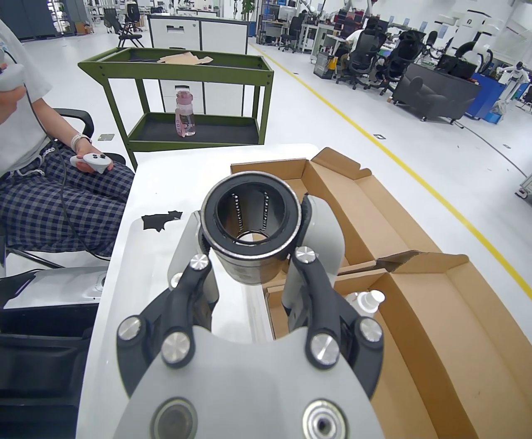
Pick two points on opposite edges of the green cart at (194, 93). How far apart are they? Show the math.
Real span ~ 65.2 cm
Opposite edges: (111, 110), (272, 79)
Span in the image = sqrt((272 - 111)**2 + (110 - 79)**2) = 164 px
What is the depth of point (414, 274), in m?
0.34
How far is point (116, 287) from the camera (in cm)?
34.3
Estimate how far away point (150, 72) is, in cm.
68.3
